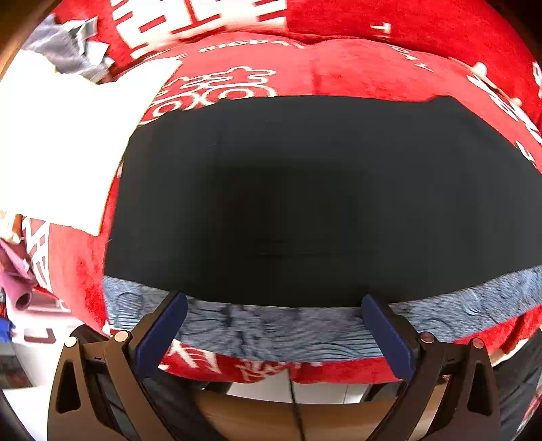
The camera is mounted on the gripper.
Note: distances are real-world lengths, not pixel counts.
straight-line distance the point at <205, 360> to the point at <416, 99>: 33.5 centimeters
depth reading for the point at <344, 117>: 12.9 centimeters
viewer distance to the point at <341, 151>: 12.2 centimeters
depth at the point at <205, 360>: 14.7 centimeters
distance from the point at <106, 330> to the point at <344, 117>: 27.7 centimeters
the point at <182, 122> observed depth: 13.5 centimeters
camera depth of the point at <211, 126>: 13.2 centimeters
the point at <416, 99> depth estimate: 15.7 centimeters
